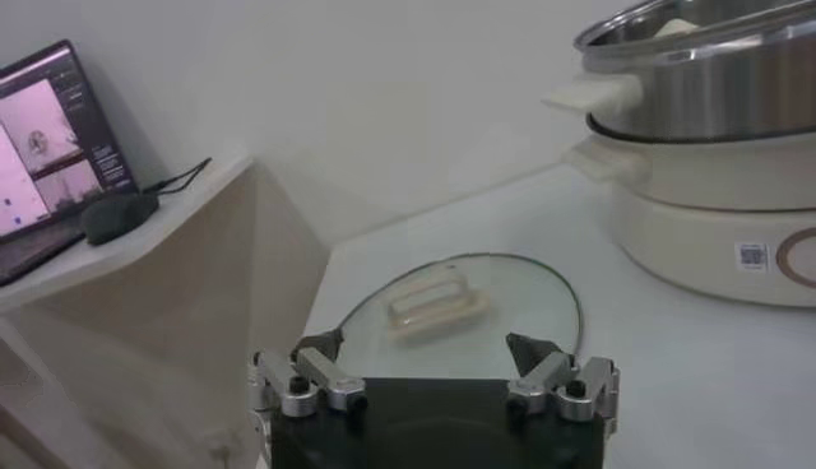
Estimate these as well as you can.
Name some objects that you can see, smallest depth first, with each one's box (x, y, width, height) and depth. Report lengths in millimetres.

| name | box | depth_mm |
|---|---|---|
| white electric cooker | [546, 0, 270, 307] | 278 |
| stainless steel steamer pot | [550, 0, 266, 143] | 283 |
| glass lid | [337, 254, 246, 125] | 412 |
| black computer mouse | [82, 194, 77, 52] | 468 |
| laptop | [0, 41, 138, 246] | 656 |

